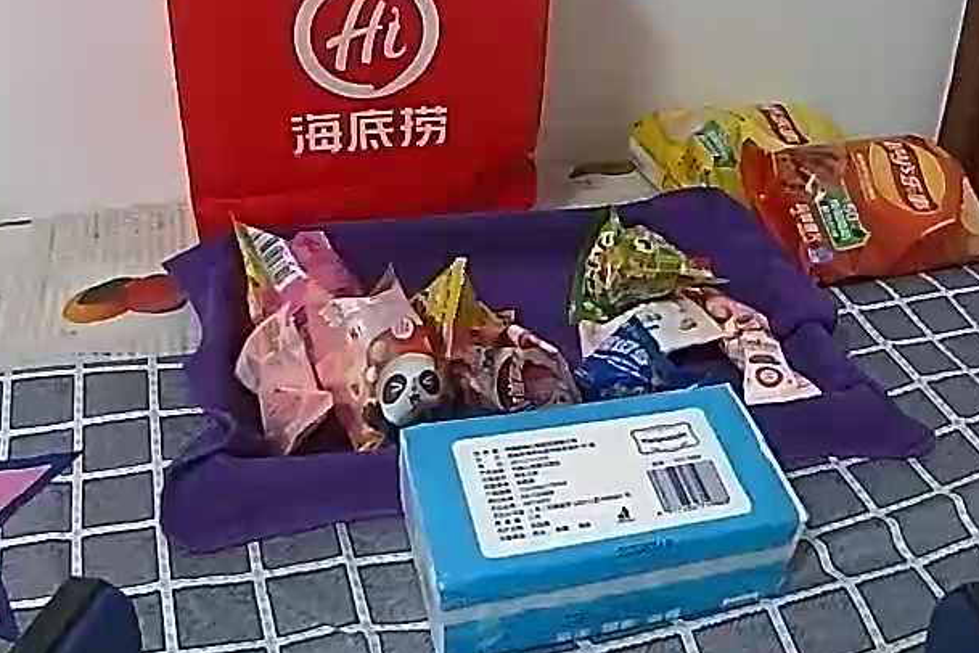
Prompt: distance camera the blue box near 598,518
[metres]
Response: It's roughly 0.390 metres from the lens.

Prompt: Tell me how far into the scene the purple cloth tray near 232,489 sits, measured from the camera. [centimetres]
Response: Close to 42.8 centimetres.

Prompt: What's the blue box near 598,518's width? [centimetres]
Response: 10.0 centimetres wide.

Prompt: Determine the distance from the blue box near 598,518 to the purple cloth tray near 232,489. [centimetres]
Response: About 16.6 centimetres apart.

